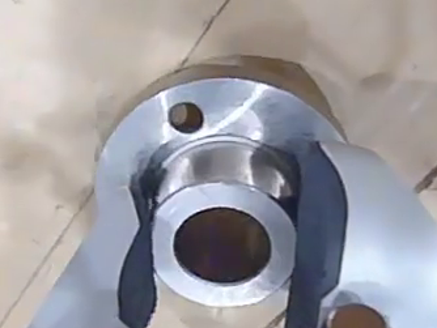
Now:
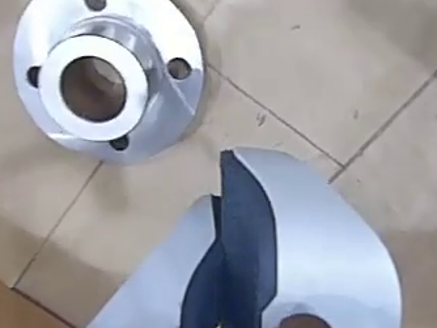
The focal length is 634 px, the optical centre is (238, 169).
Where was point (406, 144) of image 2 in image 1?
hidden
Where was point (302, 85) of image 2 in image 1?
hidden
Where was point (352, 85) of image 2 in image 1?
hidden
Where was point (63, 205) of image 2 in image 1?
out of view
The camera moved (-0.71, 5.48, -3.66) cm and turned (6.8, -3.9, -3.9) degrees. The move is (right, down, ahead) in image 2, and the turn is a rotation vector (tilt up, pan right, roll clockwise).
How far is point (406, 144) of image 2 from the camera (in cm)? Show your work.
Same point in image 1: hidden, so can't triangulate
Estimated depth ≈ 19.4 cm
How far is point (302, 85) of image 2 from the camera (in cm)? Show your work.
Same point in image 1: hidden, so can't triangulate
Estimated depth ≈ 18.9 cm
